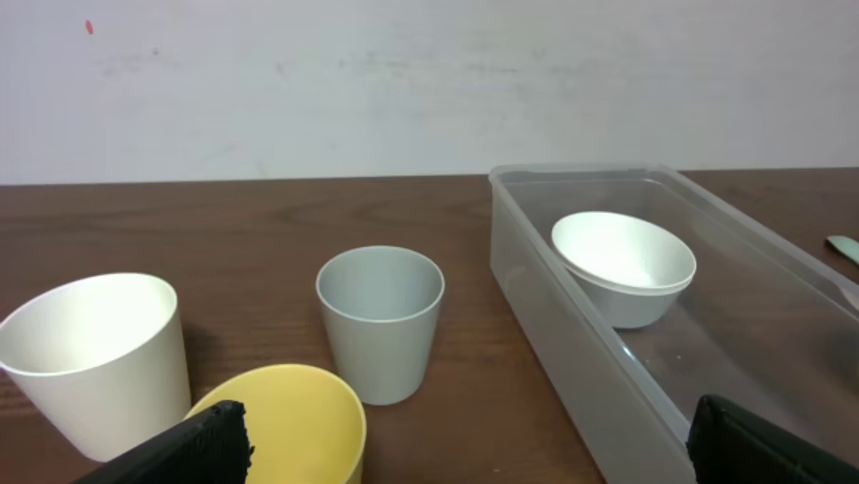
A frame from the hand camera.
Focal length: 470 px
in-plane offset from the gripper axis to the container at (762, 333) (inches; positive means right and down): 9, 5
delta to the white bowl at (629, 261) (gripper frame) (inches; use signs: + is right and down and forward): 6, 5, 12
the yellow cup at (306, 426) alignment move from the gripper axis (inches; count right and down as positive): -3, 4
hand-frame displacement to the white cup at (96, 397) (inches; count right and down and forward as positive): -7, 3, 4
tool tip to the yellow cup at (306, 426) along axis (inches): 4
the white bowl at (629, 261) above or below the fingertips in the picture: above
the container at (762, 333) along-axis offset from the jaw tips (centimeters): 21
